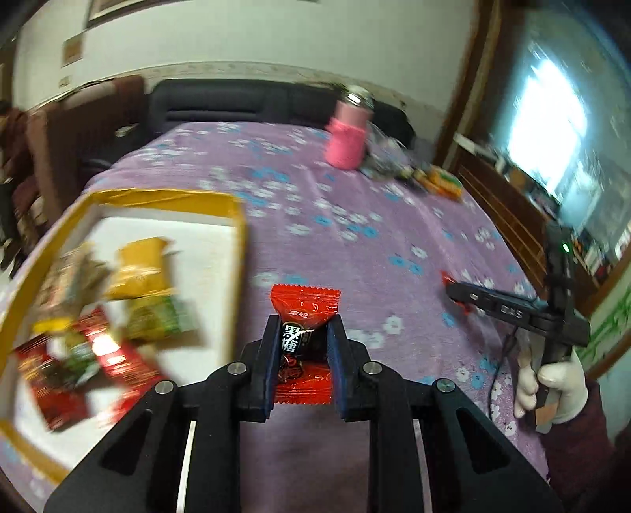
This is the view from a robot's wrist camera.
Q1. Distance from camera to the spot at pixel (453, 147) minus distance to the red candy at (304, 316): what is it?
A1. 115.6 centimetres

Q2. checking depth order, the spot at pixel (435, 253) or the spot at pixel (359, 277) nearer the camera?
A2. the spot at pixel (359, 277)

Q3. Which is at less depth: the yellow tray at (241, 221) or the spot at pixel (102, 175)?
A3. the yellow tray at (241, 221)

